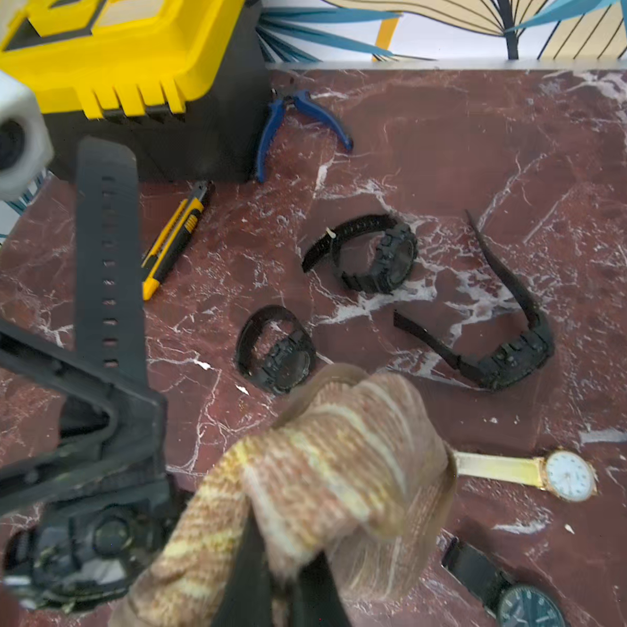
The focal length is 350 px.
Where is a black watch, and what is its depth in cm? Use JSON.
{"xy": [392, 264], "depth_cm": 30.5}
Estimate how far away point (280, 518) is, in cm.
6.9
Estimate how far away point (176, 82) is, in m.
0.307
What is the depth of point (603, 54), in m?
0.381
